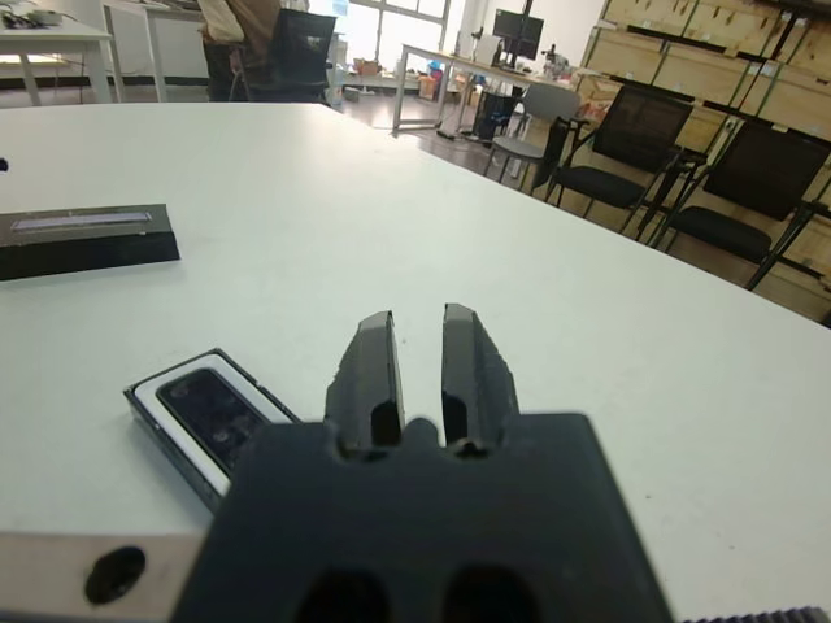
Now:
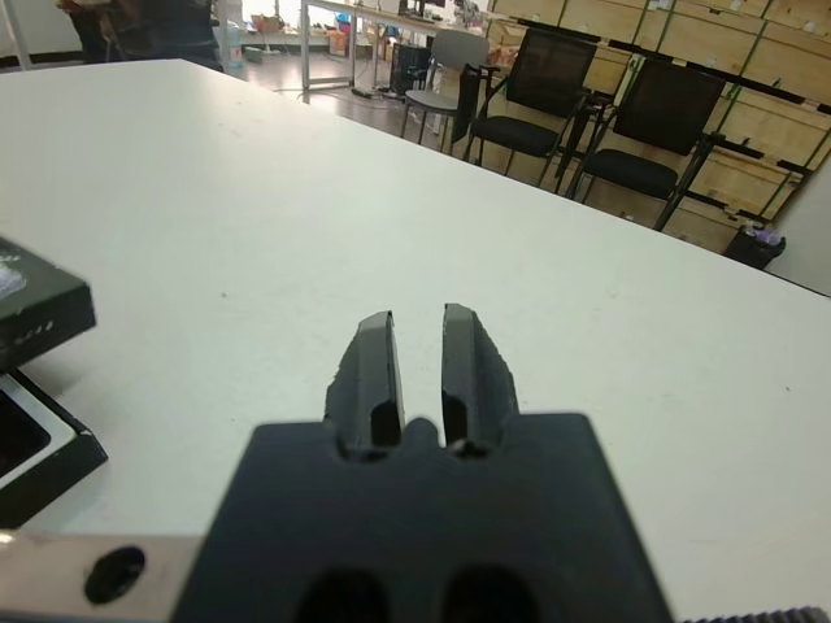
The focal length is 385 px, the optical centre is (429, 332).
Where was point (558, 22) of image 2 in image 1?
[652, 81]
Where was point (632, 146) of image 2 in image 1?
[723, 205]
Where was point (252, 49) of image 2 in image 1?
[351, 89]
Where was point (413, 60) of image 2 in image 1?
[498, 107]
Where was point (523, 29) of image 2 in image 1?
[617, 85]
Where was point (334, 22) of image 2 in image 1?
[426, 69]
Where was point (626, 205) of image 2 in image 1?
[711, 263]
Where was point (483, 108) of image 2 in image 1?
[568, 158]
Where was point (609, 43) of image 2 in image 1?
[704, 103]
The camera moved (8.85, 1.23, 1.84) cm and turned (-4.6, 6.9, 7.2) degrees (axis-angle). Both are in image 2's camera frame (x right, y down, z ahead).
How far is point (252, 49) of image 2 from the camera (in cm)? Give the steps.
Same point in image 1: (351, 89)
Lens distortion: small
Corrected for the turn = (351, 89) rotated by (4.6, -6.9, -7.2) degrees = (260, 49)
Disparity in x = 260 - 252 = 8 px, too small to triangulate
Estimated depth: about 363.3 cm
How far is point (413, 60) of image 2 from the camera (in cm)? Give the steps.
Same point in image 1: (498, 107)
Lens distortion: small
Corrected for the turn = (498, 107) rotated by (4.6, -6.9, -7.2) degrees = (422, 62)
Disparity in x = 422 - 413 = 9 px, too small to triangulate
Estimated depth: about 342.2 cm
